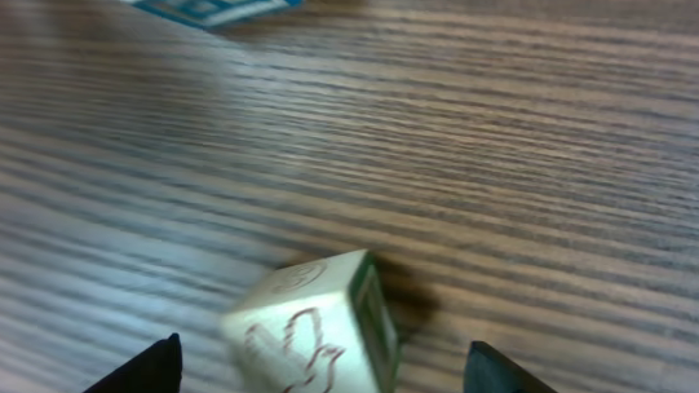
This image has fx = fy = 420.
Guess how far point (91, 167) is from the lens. 4.8 in
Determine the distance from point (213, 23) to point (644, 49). 3.7 in
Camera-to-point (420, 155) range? 4.0 in
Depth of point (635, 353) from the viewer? 4.0 in
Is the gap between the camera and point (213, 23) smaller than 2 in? No
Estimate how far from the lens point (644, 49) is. 3.5 in
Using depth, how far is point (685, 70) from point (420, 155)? 2.1 in
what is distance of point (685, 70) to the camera 3.5 in
